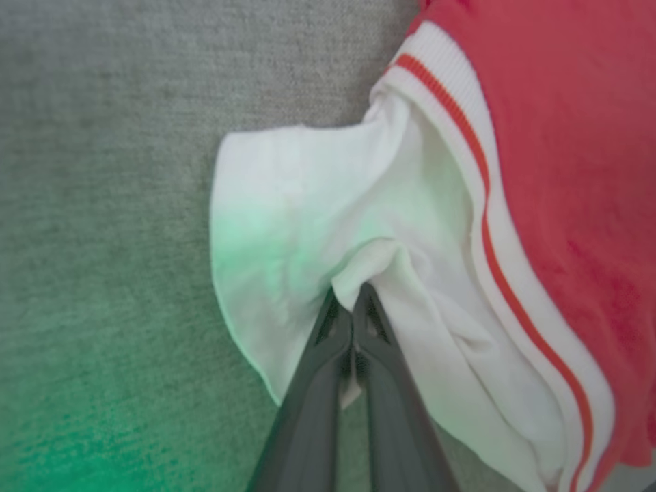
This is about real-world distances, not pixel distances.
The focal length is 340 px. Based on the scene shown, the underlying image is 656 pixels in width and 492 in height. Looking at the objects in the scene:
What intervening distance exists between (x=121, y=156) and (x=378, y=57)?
0.214ft

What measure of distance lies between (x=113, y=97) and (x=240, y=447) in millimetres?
80

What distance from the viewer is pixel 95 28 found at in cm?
6.7

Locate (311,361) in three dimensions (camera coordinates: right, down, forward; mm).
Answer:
(-3, 24, 71)

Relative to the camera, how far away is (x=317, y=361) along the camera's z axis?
7.1 centimetres

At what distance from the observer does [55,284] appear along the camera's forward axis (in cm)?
6.7

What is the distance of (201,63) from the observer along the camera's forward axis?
0.071 metres

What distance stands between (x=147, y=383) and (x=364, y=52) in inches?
3.59

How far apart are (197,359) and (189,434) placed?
1.6cm

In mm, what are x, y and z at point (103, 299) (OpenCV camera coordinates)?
(-44, 11, 68)

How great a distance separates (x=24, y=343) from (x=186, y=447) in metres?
0.038

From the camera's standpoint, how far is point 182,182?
0.071 metres

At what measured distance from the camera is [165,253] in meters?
0.070

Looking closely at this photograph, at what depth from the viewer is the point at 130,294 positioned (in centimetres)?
6.9

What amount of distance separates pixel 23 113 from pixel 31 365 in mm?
48

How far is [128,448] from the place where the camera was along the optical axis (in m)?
0.071

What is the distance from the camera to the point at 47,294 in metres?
0.066

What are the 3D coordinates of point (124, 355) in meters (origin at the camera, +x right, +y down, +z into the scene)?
(-0.041, 0.022, 0.070)
